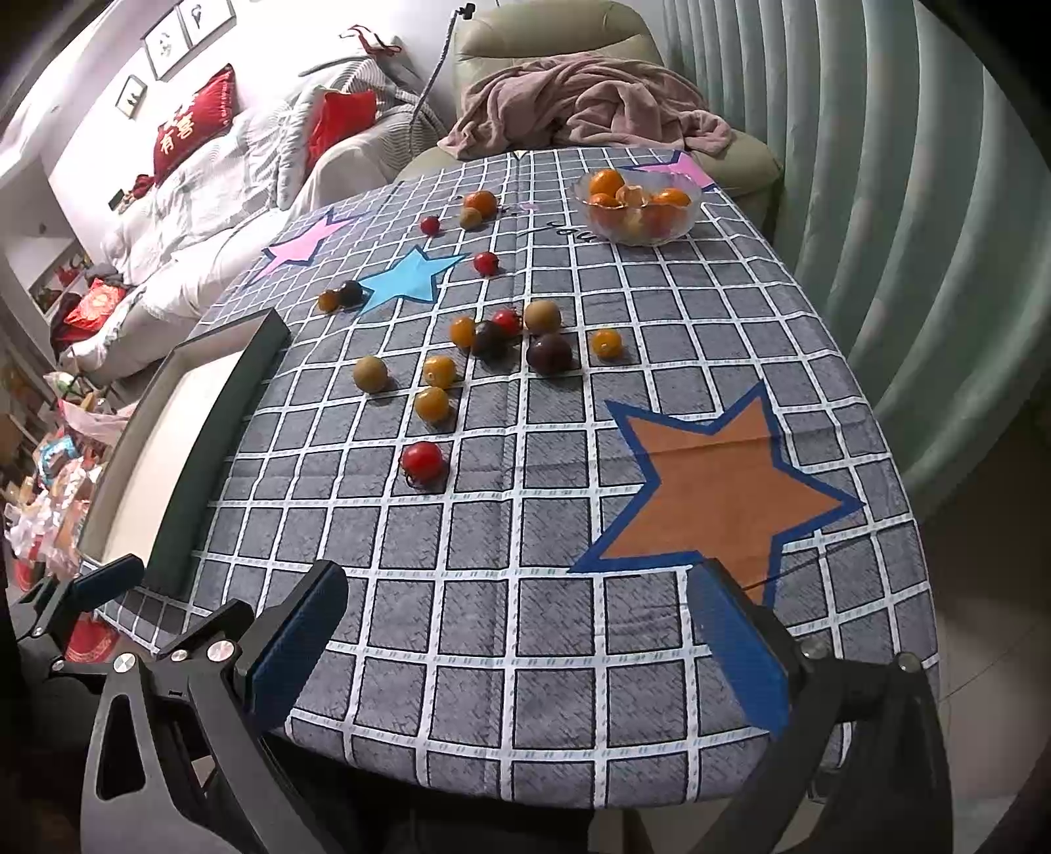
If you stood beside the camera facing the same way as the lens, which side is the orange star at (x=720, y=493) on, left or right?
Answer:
right
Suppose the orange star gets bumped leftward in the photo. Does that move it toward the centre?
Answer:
yes
